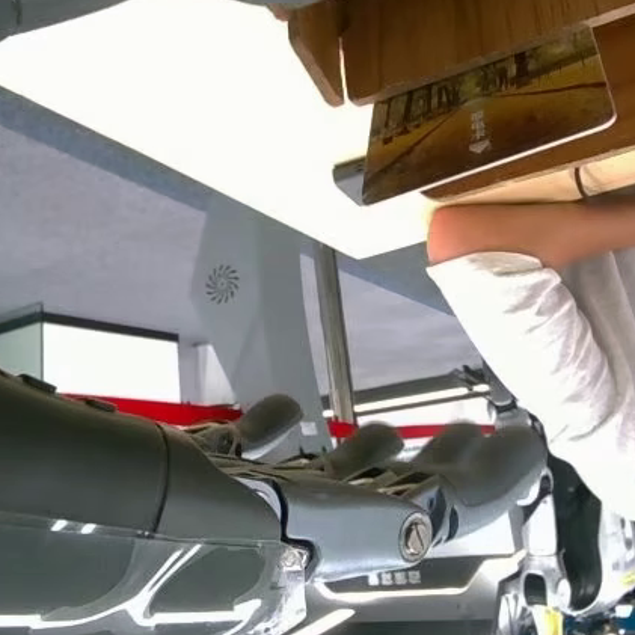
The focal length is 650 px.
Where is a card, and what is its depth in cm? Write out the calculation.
Location: (486, 107)
Edge pixels: (367, 158), (604, 74)
Apparent size = √((604 - 367)² + (158 - 74)²) = 251 px
Actual size ≈ 4.9 cm
Depth = focal length · actual size / apparent size = 650 · 4.9 / 251 = 12.7 cm
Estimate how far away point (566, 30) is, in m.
0.128
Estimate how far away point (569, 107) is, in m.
0.118
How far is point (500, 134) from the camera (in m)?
0.123
